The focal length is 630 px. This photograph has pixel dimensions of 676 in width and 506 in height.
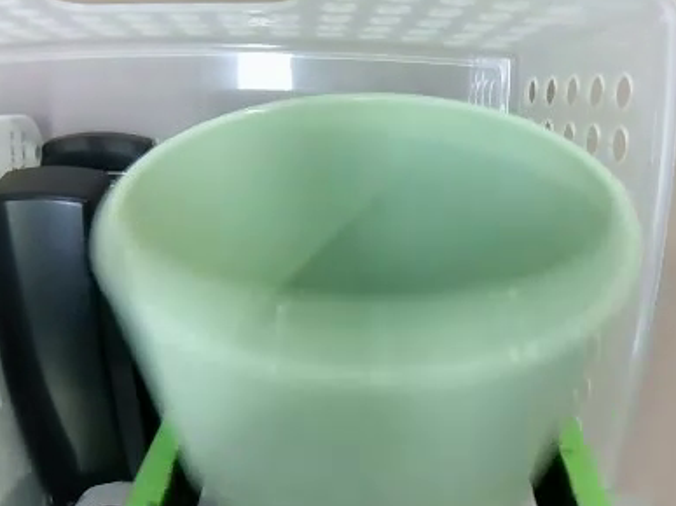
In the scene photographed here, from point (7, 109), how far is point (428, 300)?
5.75 inches

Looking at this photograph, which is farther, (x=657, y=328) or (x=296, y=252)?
(x=657, y=328)

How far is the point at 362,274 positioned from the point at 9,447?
112 millimetres

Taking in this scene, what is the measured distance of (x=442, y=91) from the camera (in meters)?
0.189

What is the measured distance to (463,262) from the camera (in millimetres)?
122

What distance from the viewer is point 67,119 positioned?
0.183 meters

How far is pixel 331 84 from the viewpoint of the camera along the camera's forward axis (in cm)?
18.6

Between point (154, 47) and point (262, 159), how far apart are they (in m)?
0.086

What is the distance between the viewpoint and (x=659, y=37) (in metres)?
0.115

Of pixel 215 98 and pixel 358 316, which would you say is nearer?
pixel 358 316

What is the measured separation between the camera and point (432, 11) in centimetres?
13.7

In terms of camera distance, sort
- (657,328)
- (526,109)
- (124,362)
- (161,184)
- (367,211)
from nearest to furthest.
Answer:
(161,184), (367,211), (124,362), (526,109), (657,328)

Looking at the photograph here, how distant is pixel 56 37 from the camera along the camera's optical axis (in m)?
0.166

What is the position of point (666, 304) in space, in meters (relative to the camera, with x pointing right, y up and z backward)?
(0.120, -0.019, -0.210)

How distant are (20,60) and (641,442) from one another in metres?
0.264

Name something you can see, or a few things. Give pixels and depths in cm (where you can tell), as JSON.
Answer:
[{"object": "stapler", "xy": [53, 309], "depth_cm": 14.5}, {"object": "cup", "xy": [367, 325]}]

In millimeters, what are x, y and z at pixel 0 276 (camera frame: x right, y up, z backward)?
(-83, -6, -142)

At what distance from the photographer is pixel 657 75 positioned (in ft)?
0.388
